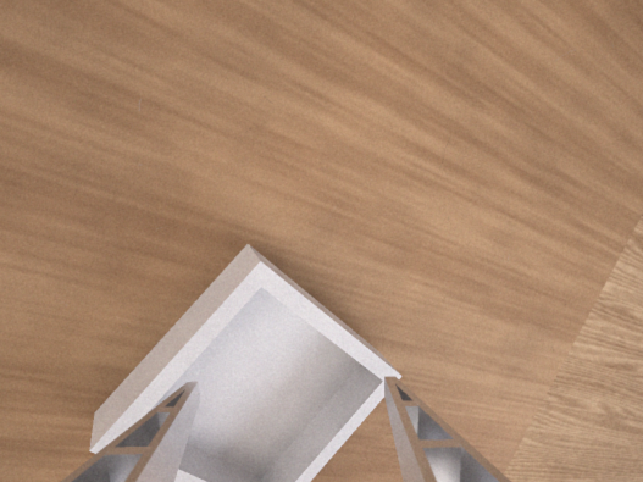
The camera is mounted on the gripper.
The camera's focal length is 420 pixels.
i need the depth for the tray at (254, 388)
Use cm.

19.6 cm

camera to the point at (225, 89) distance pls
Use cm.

15.3 cm

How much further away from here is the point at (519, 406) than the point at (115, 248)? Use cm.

13.2 cm

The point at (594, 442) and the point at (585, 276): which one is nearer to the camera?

The point at (585, 276)

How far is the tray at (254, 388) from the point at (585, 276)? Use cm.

21.5 cm

